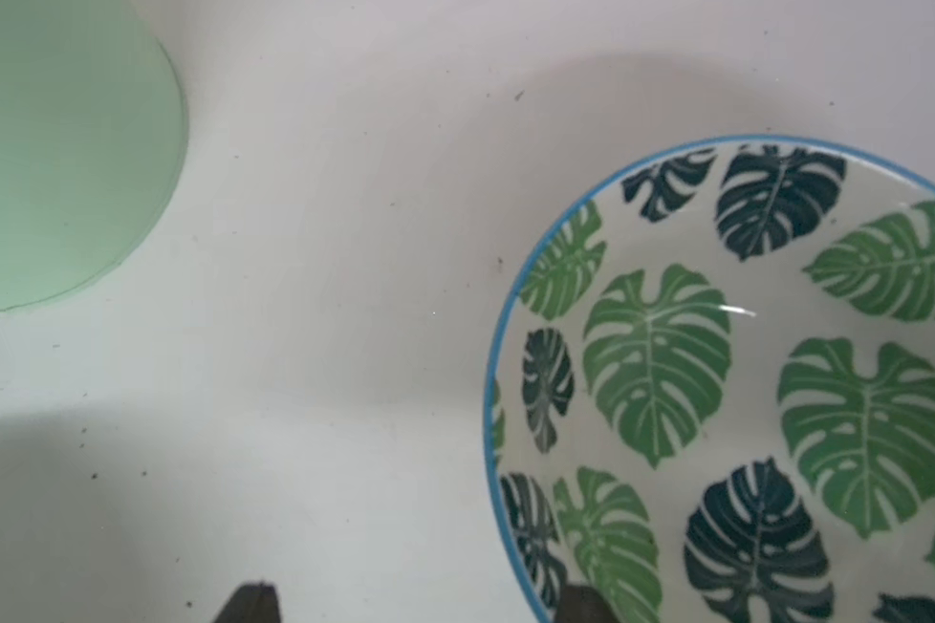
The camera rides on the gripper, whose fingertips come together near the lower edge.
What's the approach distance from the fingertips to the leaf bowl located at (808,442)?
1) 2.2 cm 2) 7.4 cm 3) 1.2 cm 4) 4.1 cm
2
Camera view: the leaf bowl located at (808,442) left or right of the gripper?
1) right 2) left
1
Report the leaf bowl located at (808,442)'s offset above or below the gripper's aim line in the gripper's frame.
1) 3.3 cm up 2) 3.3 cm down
2
